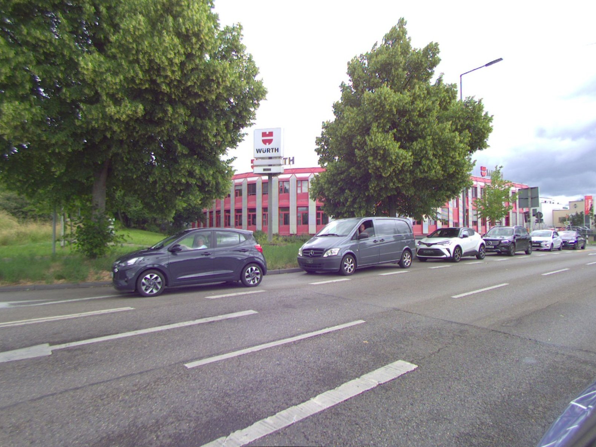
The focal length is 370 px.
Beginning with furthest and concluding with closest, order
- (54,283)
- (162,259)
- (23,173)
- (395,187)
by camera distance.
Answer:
1. (395,187)
2. (23,173)
3. (54,283)
4. (162,259)

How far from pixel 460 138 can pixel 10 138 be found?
58.3ft

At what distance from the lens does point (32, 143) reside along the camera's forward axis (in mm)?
9588

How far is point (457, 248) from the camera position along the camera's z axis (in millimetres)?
16226

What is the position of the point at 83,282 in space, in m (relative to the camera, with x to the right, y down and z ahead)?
(-5.74, 1.51, 9.72)

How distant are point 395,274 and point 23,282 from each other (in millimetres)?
10215

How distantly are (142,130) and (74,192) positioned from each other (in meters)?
4.54

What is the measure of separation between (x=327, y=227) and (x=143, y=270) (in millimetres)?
6836

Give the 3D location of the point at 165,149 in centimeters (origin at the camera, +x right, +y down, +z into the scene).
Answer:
(-447, -242, 1237)

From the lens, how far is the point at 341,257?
11262mm

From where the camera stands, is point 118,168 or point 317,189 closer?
point 118,168

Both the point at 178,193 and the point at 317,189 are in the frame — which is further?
the point at 317,189

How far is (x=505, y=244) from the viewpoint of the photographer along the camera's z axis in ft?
66.7

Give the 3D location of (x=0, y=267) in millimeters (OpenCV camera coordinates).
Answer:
(-7985, 1140, 9665)

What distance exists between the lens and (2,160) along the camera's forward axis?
10454mm

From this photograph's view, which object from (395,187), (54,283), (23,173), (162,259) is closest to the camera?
(162,259)

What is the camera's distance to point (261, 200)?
41.9 m

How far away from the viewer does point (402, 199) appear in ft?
66.9

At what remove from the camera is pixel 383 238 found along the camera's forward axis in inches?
499

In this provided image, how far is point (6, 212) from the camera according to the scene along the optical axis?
104 feet

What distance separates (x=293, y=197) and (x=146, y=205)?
26784 millimetres

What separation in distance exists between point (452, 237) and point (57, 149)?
15069mm
